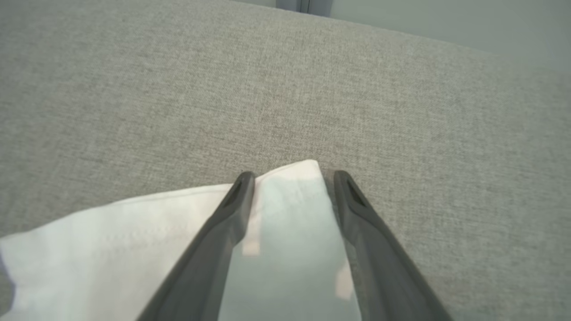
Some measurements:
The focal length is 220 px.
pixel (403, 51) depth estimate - 14 cm
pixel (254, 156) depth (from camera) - 10 cm
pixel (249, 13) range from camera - 14 cm
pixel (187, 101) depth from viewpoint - 11 cm
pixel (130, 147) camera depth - 10 cm
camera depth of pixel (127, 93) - 11 cm
